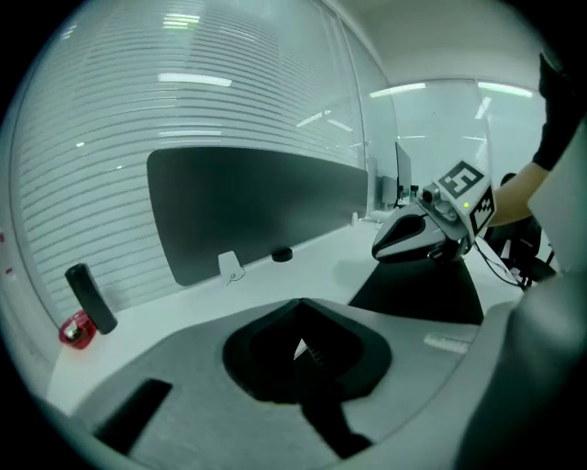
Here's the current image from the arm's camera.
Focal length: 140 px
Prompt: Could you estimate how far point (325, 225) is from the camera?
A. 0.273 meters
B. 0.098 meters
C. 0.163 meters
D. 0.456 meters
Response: D.

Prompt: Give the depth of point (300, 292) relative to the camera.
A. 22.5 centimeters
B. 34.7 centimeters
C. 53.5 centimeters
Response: A.

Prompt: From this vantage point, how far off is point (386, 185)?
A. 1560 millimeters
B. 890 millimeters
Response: B.

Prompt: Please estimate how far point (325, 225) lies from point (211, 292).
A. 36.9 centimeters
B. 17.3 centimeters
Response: A.

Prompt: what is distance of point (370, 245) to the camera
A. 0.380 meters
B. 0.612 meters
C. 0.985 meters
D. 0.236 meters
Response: A.

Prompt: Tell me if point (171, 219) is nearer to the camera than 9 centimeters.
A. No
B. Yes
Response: A.

